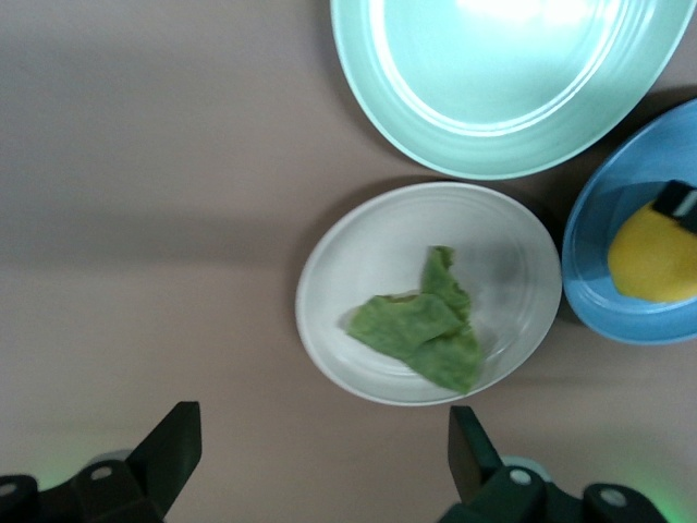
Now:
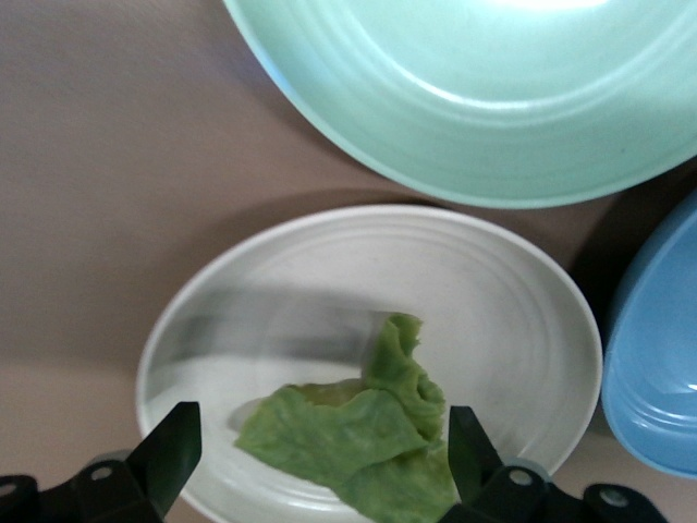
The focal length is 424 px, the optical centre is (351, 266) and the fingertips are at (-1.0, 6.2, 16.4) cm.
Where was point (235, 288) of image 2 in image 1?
[346, 238]
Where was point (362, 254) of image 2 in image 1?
[417, 212]
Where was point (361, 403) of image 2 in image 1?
[419, 301]
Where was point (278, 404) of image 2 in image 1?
[369, 309]
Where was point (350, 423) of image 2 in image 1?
[414, 313]
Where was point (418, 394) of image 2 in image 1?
[454, 294]
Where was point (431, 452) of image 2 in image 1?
[464, 333]
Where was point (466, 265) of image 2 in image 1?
[478, 214]
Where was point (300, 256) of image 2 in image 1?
[382, 216]
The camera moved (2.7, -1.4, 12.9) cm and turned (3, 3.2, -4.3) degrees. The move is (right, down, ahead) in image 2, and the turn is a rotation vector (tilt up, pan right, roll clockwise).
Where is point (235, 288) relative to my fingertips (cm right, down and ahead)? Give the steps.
Same point in image 1: (346, 238)
Lens distortion: small
Without the rotation = (346, 238) rotated by (-3, -3.2, 4.3) degrees = (324, 259)
Shift in x = 324 - 235 = 89 px
Pixels from centre = 324 - 351 = -27 px
Depth = (focal length * move right - pixels from centre * move ahead) / shift = (424 * 2.7 - (-27) * 12.9) / 89 = (1144.8 - (-348.3)) / 89 = 1493.1 / 89 = 16.8 cm
Right of the camera = (x - centre x) * depth / focal length = (235 - 351) * 16.8 / 424 = -4.6 cm
Down from the camera = (y - centre y) * depth / focal length = (288 - 266) * 16.8 / 424 = 0.9 cm
Offset = (right, down, depth) - fingertips = (-4.6, 0.9, 16.8) - (-1.0, 6.2, 16.4) = (-3.6, -5.3, 0.4) cm
Between the fingers? no
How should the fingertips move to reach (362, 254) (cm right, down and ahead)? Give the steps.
Same point in image 1: (417, 212)
Lens distortion: small
Without the rotation = (417, 212) rotated by (-3, -3.2, 4.3) degrees = (396, 239)
Shift in x = 396 - 362 = 34 px
Pixels from centre = 396 - 351 = 45 px
Depth = (focal length * move right - pixels from centre * move ahead) / shift = (424 * 2.7 - 45 * 12.9) / 34 = (1144.8 - 580.5) / 34 = 564.3 / 34 = 16.6 cm
Right of the camera = (x - centre x) * depth / focal length = (362 - 351) * 16.6 / 424 = 0.4 cm
Down from the camera = (y - centre y) * depth / focal length = (254 - 266) * 16.6 / 424 = -0.5 cm
Offset = (right, down, depth) - fingertips = (0.4, -0.5, 16.6) - (-1.0, 6.2, 16.4) = (1.4, -6.7, 0.2) cm
Between the fingers? no
